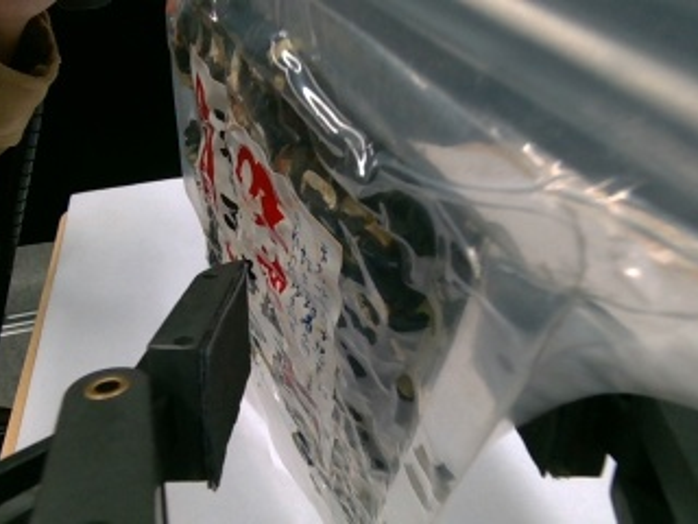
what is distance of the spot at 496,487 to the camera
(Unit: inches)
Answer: ~9.9in
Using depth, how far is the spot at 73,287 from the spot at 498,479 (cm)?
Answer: ~34.1cm
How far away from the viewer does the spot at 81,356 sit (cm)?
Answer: ~31.6cm
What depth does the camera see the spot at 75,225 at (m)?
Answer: ~0.447m
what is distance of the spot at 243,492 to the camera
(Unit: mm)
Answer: ~244mm
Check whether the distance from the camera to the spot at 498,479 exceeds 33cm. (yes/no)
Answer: no
